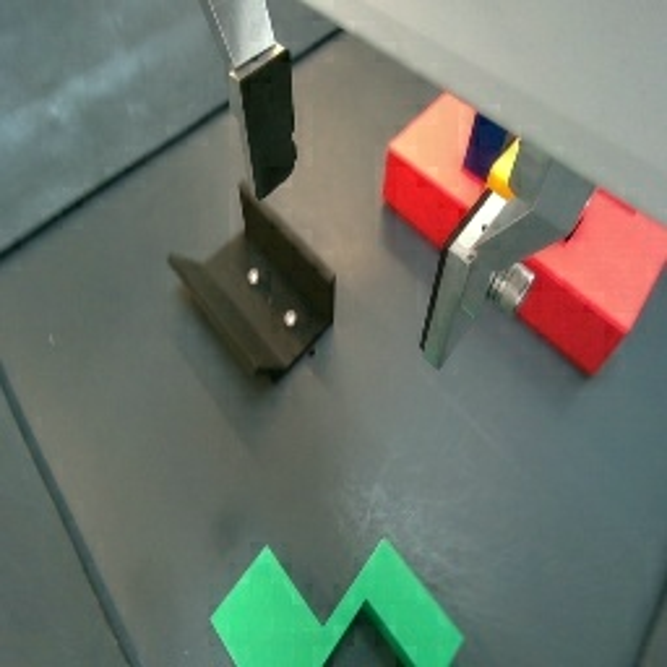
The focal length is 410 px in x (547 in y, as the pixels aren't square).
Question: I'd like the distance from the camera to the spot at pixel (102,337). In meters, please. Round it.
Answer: I'd estimate 0.35 m.

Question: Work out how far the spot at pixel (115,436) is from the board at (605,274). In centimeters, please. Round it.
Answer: Approximately 40 cm.

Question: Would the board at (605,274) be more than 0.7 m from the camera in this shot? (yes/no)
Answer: no

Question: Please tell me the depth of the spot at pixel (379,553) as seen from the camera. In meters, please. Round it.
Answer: Around 0.25 m.

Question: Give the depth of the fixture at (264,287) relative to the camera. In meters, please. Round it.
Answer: Depth: 0.37 m.

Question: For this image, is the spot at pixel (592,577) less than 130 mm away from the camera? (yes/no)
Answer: no

